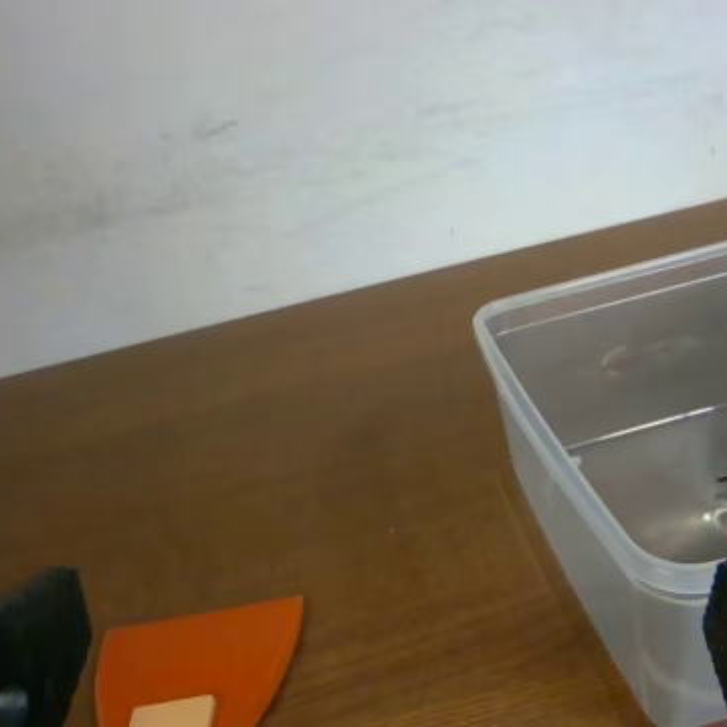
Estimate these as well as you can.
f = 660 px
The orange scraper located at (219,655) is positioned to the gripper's left.
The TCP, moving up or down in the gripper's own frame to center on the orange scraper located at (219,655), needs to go 171 mm down.
